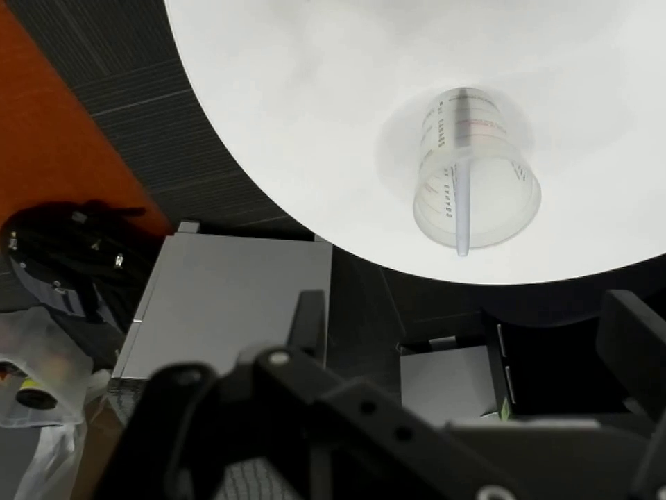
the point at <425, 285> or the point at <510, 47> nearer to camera The point at <510, 47>
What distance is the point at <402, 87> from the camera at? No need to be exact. 429 millimeters
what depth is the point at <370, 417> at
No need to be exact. 89 millimeters
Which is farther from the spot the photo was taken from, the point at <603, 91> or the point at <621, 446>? The point at <603, 91>
